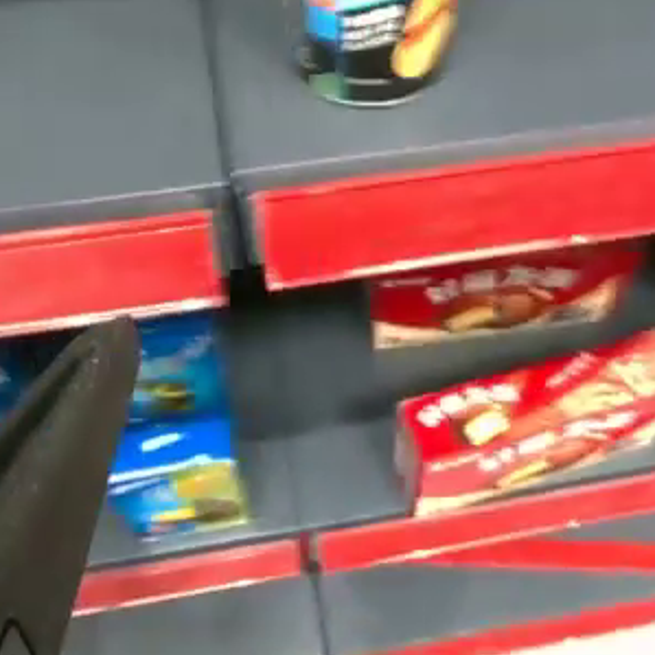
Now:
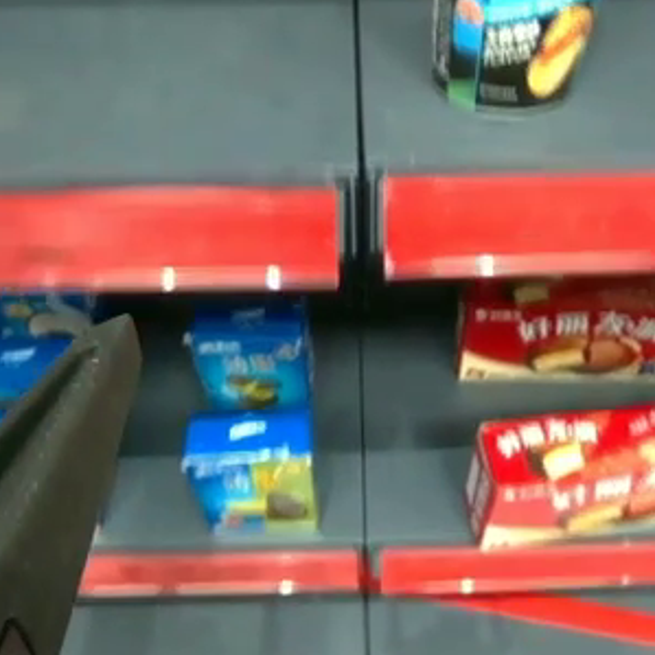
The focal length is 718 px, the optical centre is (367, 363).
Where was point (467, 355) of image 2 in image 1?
[379, 325]
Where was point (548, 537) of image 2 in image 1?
[480, 498]
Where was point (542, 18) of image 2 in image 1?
[400, 0]
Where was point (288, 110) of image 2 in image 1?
[140, 121]
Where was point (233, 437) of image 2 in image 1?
[147, 449]
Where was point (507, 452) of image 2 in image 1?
[430, 424]
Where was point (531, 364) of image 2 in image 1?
[444, 326]
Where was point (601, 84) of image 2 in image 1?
[474, 57]
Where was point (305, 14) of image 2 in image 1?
[149, 3]
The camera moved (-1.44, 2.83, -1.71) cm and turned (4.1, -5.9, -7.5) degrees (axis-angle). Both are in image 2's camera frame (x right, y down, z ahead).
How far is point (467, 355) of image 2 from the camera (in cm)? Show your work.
Match in image 1: (379, 325)
Lens distortion: small
With the camera's turn undone = (379, 325) rotated by (-4.1, 5.9, 7.5) degrees = (455, 383)
Parallax in y = 383 - 355 = 28 px
Pixels from centre = 383 - 363 = 20 px
Depth = (focal length * move down - pixels from centre * move ahead) / parallax = (718 * 2.83 - 20 * (-1.71)) / 28 = (2031.94 - (-34.2)) / 28 = 2066.14 / 28 = 73.8 cm
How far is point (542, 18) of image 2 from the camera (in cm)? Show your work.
Match in image 1: (400, 0)
Lens distortion: small
With the camera's turn undone = (400, 0) rotated by (-4.1, 5.9, 7.5) degrees = (515, 70)
Parallax in y = 70 - 18 = 52 px
Pixels from centre = 70 - 363 = -293 px
Depth = (focal length * move down - pixels from centre * move ahead) / parallax = (718 * 2.83 - (-293) * (-1.71)) / 52 = (2031.94 - 501.03) / 52 = 1530.91 / 52 = 29.4 cm
